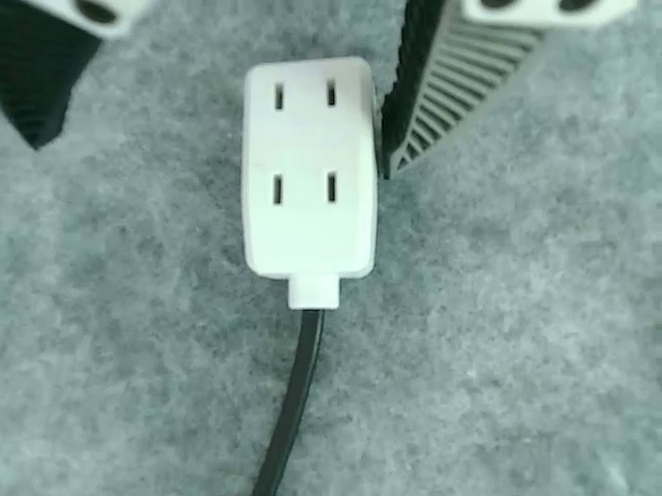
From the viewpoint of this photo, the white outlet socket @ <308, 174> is ten centimetres away.
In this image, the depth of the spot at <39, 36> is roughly seven centimetres.
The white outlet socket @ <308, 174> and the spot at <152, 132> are five centimetres apart.
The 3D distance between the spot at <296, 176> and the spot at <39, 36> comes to five centimetres.
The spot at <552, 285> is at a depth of eleven centimetres.
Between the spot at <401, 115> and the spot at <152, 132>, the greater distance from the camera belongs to the spot at <152, 132>.
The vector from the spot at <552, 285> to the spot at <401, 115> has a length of five centimetres.
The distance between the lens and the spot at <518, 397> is ten centimetres.
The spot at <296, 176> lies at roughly ten centimetres from the camera.
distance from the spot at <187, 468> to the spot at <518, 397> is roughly eight centimetres
